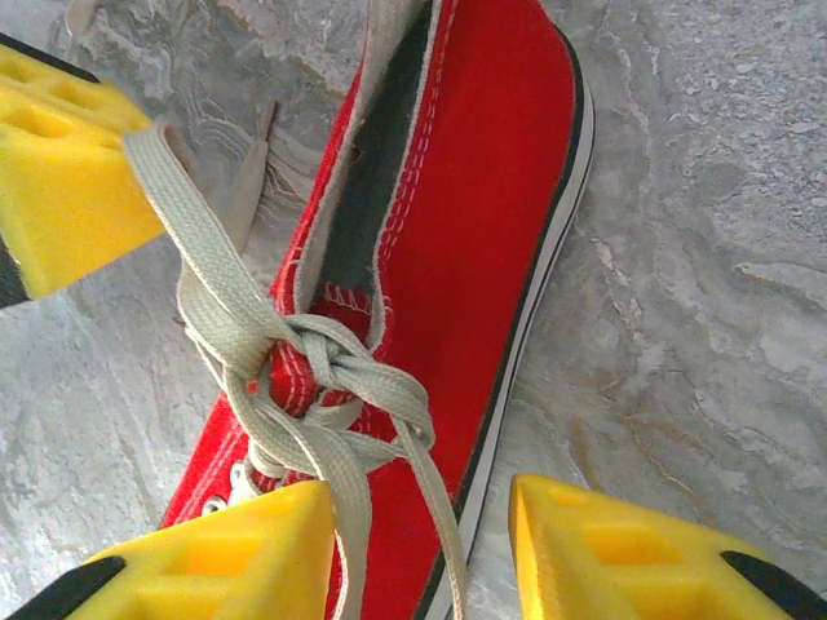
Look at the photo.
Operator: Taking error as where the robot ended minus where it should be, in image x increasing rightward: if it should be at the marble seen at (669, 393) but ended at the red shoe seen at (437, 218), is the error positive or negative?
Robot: negative
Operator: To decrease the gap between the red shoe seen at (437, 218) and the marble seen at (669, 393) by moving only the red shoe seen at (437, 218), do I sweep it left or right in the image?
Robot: right
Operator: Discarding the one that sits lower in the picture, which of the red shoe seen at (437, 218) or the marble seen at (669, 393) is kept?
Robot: the red shoe
